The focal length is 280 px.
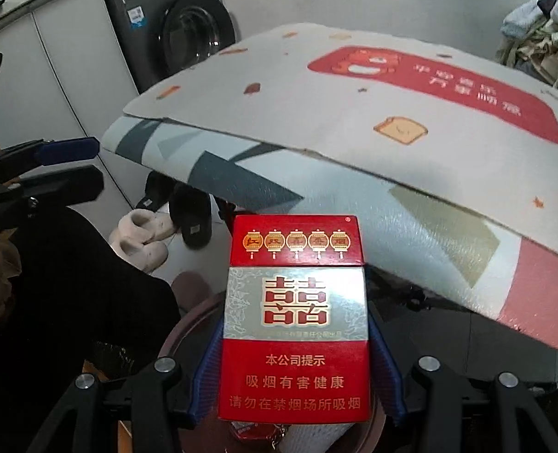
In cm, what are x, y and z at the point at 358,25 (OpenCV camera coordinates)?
(32.8, -89.0, 97.7)

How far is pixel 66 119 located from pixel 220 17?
80.8 cm

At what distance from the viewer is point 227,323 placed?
102 millimetres

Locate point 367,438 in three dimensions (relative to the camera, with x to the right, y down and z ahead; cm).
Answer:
(8.1, 19.9, 20.2)

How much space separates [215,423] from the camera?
1.181 ft

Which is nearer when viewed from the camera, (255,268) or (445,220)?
(255,268)

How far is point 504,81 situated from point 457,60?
9.9 centimetres

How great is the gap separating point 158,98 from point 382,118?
13.48 inches

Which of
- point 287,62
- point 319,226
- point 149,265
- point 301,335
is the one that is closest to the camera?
point 301,335

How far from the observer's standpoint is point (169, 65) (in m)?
0.876

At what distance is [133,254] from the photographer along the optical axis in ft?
2.629

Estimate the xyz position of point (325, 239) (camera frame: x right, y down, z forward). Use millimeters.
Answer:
(19, 6, 118)

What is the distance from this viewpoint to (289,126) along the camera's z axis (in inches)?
10.20

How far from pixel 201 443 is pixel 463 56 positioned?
79.0 centimetres

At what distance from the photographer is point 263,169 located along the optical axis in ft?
0.743

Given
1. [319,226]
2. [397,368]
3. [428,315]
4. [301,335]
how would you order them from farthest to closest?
[428,315] → [319,226] → [301,335] → [397,368]

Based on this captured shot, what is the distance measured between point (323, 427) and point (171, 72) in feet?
3.711

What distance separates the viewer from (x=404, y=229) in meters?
0.168

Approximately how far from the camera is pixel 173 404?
0.062 m

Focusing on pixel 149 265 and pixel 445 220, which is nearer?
pixel 445 220

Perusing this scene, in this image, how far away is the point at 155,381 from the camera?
2.66 inches

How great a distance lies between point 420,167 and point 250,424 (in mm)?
427

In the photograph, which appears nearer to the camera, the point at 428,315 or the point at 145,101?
the point at 145,101
